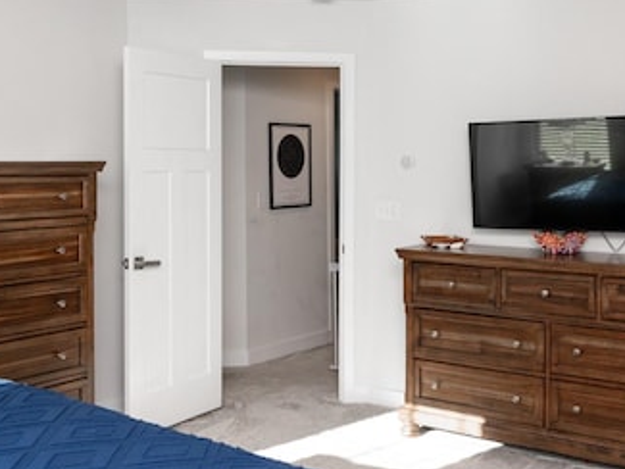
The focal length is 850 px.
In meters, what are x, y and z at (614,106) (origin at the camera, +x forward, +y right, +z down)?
(4.33, 1.57, -0.67)

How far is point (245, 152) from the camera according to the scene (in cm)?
622

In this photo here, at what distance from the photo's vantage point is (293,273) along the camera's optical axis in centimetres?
668

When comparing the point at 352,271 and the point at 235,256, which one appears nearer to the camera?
the point at 352,271

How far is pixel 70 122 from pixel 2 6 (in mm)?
695

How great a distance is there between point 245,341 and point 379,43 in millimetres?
2437

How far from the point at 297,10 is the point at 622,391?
285 cm

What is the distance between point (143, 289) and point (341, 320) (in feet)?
4.24

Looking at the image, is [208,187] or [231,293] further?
[231,293]

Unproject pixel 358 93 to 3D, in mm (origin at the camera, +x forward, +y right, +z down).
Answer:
(5170, 285, -871)

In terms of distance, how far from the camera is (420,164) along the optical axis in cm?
503

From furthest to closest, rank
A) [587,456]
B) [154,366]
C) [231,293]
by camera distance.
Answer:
[231,293] > [154,366] > [587,456]

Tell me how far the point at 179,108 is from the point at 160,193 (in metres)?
0.50

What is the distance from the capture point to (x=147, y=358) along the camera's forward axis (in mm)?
4706

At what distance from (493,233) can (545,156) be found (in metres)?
0.58

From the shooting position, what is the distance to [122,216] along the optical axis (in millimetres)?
4995

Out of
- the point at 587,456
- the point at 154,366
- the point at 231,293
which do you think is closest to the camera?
the point at 587,456

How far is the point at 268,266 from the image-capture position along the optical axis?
644 centimetres

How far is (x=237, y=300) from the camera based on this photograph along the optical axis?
6.23 m

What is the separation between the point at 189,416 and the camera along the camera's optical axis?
16.3 ft

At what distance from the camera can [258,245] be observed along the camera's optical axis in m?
6.35

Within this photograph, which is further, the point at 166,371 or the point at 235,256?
the point at 235,256

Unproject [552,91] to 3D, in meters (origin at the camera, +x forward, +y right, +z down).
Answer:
(4.52, 1.31, -0.78)
